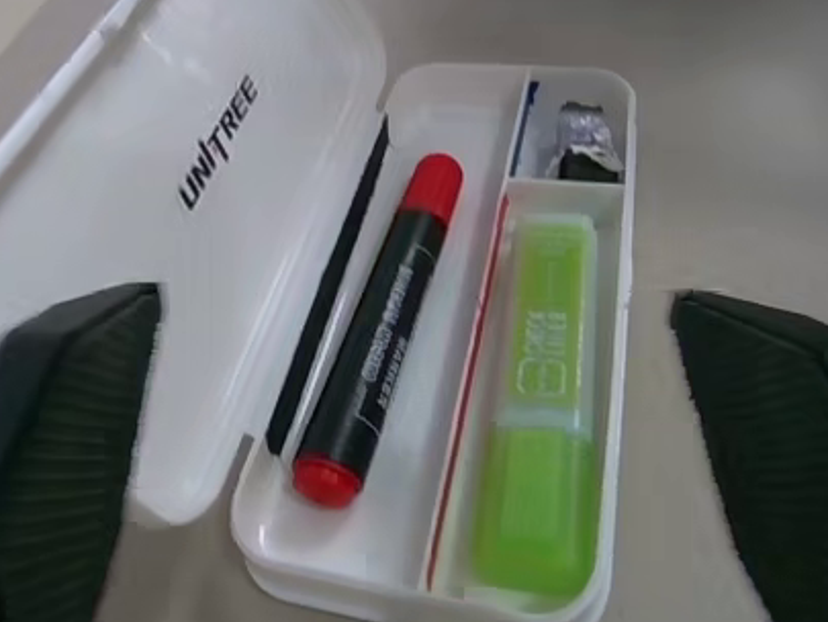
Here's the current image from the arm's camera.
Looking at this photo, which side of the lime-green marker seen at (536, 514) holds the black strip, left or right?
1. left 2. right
1
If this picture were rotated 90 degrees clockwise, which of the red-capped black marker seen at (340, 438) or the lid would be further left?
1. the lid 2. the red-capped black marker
2
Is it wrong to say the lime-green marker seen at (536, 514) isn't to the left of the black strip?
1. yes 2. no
2
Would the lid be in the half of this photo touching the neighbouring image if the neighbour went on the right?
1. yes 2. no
2
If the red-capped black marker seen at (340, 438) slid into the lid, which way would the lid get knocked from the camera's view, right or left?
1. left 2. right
1
